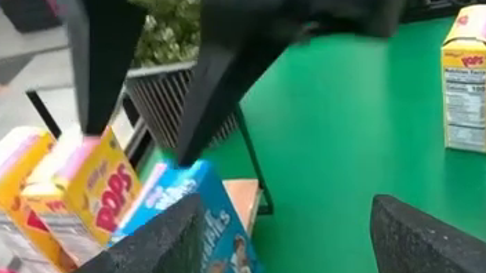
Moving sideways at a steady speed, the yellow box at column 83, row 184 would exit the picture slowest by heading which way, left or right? Right
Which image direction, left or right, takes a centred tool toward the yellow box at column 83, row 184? Left
